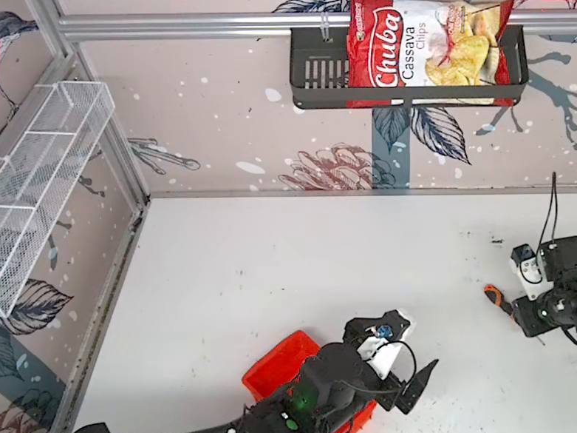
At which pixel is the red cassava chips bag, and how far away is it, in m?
(394, 42), 0.892 m
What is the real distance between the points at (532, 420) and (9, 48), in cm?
103.9
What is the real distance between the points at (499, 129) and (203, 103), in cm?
62.2
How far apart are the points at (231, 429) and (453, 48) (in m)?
0.671
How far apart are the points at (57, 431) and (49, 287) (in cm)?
25.0
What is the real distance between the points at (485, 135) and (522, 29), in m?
0.285
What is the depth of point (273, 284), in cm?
107.6
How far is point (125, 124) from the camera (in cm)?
112.9
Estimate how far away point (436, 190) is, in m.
1.269
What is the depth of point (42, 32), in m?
0.927
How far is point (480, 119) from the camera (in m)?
1.143
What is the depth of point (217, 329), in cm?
104.2
